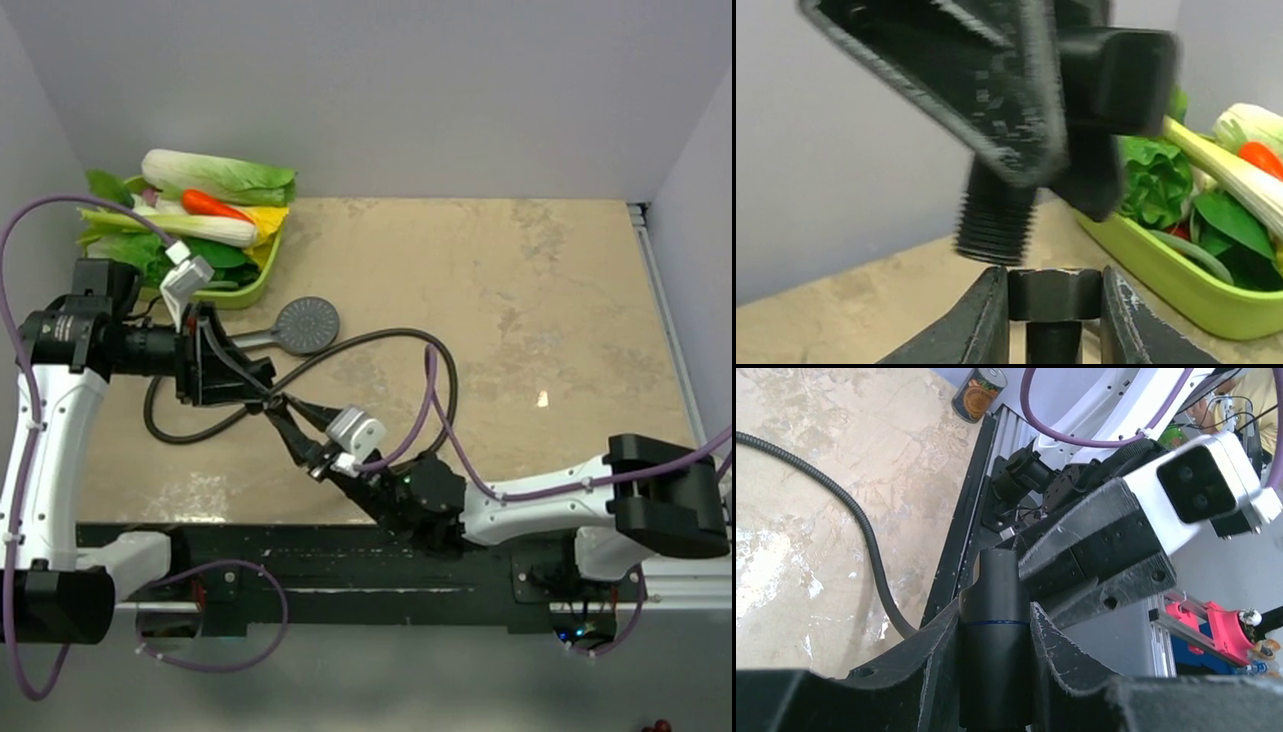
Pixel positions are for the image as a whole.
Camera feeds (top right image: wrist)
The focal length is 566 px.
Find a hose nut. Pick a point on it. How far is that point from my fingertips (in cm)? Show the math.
Where the fingertips would meet: pixel (1055, 281), depth ≈ 14.9 cm
Hose nut: pixel (1054, 289), depth ≈ 13.6 cm
Forward = object depth − fingertip depth = 13.6 − 14.9 = -1.3 cm
Right of the fingertips ≈ 0.0 cm
Down from the fingertips ≈ 0.0 cm
Distance = √(forward² + right² + down²) = √((-1.3)² + 0.0² + 0.0²) = 1.3 cm
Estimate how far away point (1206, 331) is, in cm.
58.0
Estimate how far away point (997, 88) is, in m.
0.129
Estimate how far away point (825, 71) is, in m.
0.550
